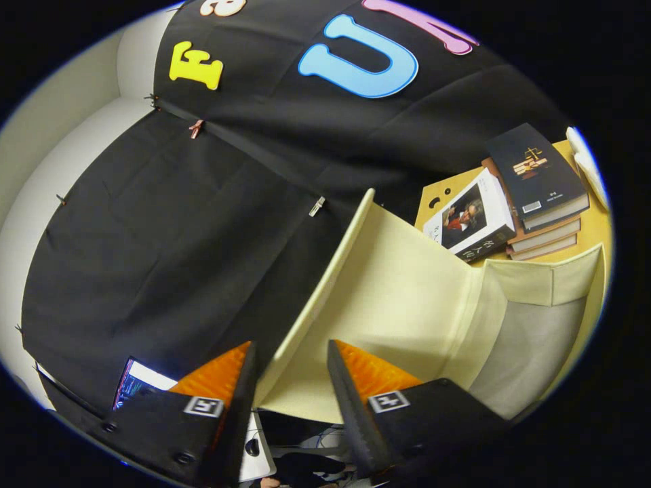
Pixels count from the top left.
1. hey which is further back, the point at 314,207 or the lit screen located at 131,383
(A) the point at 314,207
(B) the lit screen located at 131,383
A
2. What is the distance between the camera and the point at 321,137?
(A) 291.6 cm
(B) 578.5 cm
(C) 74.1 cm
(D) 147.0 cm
C
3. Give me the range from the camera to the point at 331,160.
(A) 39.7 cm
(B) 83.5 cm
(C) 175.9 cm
B
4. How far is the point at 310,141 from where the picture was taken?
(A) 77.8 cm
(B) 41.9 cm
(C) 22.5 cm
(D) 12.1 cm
A
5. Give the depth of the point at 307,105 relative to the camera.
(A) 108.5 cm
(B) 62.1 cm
B
